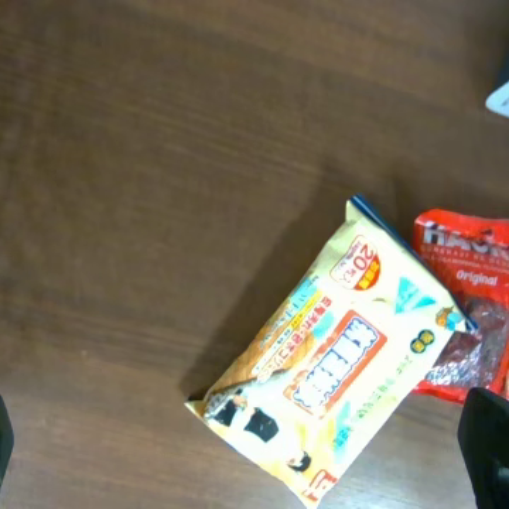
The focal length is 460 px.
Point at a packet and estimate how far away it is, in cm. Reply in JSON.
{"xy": [299, 405], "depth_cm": 34.6}
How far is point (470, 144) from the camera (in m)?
0.391
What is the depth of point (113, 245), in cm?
36.7
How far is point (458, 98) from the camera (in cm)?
39.0
